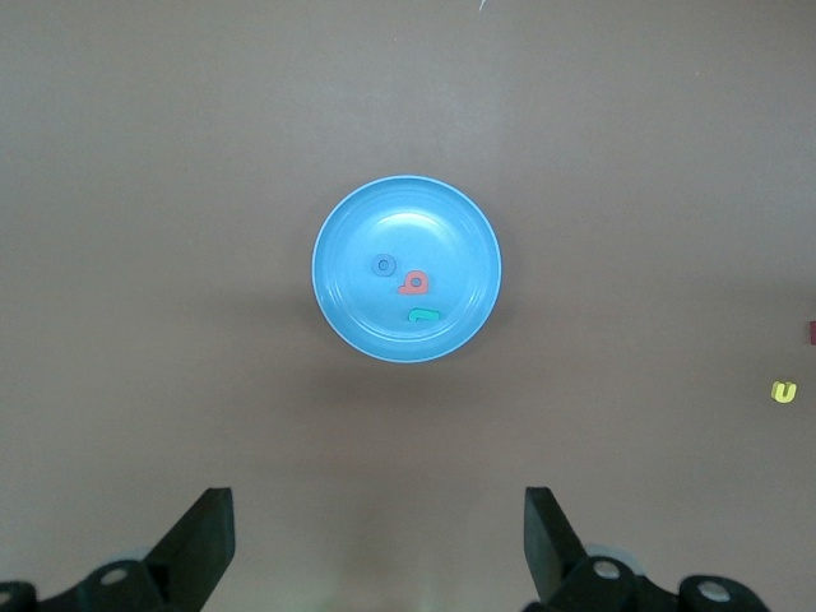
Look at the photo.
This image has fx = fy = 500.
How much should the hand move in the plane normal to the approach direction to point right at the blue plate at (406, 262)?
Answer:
Right by 0.3 cm and up by 8.3 cm.
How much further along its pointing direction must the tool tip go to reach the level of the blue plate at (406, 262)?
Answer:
37.8 cm.
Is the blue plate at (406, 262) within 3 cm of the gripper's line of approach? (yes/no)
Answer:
No.
